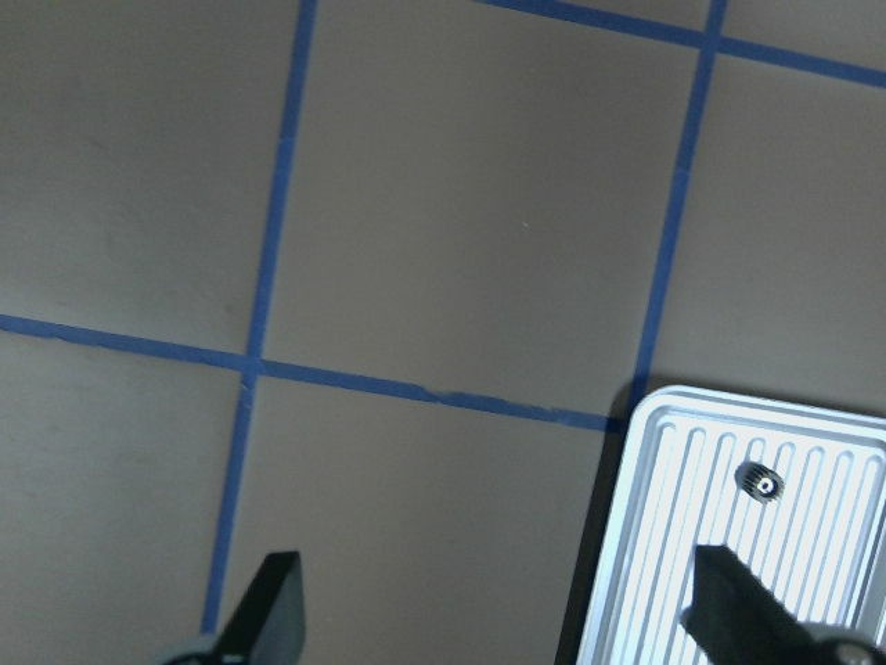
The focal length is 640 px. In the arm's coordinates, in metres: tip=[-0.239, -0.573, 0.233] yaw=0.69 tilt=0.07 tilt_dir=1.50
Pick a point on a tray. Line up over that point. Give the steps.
Tray: at (679, 527)
Where the gripper would land: (448, 401)
Offset right in the picture ≈ 0.148 m
Offset up in the picture ≈ -0.087 m
Picture right, in the arm's axes = (cos(yaw), sin(yaw)) = (cos(0.69), sin(0.69)) = (0.771, 0.637)
Picture up, in the arm's axes = (-sin(yaw), cos(yaw)) = (-0.637, 0.771)
Move = offset right × picture right + offset up × picture up = 0.148 × (0.771, 0.637) + (-0.087) × (-0.637, 0.771) = (0.170, 0.027) m
Goal = tip + move = (-0.239, -0.573) + (0.170, 0.027) = (-0.069, -0.546) m
Distance to move = √(0.170² + 0.027²) = 0.172 m
Lined up already (within 0.02 m)? 0.172 ≥ 0.02, so no
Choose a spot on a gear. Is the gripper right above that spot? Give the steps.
Gear: at (760, 480)
Where the gripper would land: (448, 401)
Offset right in the picture ≈ 0.198 m
Offset up in the picture ≈ -0.056 m
Picture right, in the arm's axes = (cos(yaw), sin(yaw)) = (cos(0.69), sin(0.69)) = (0.771, 0.637)
Picture up, in the arm's axes = (-sin(yaw), cos(yaw)) = (-0.637, 0.771)
Move = offset right × picture right + offset up × picture up = 0.198 × (0.771, 0.637) + (-0.056) × (-0.637, 0.771) = (0.188, 0.083) m
Goal = tip + move = (-0.239, -0.573) + (0.188, 0.083) = (-0.051, -0.490) m
Distance to move = √(0.188² + 0.083²) = 0.206 m
Lined up (within 0.02 m)? 0.206 ≥ 0.02, so no
